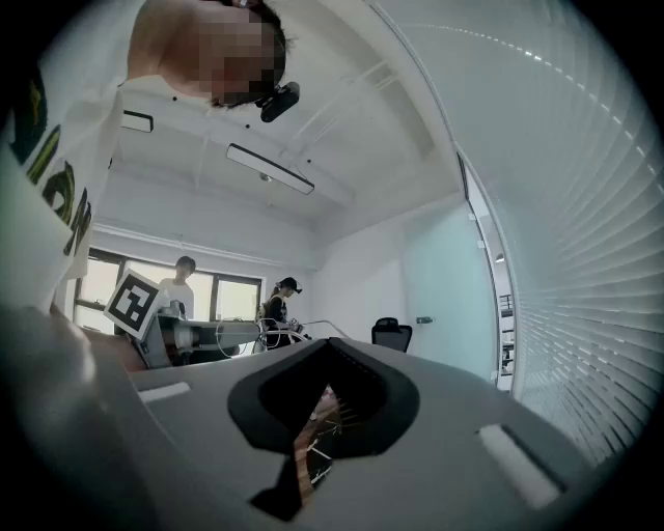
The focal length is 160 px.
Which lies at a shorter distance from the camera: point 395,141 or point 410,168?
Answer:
point 395,141
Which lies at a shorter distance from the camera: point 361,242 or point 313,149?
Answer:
point 313,149
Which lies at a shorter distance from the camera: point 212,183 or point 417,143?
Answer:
point 417,143
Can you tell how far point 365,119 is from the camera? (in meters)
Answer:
1.65 meters
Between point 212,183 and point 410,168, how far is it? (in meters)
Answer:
3.70 meters
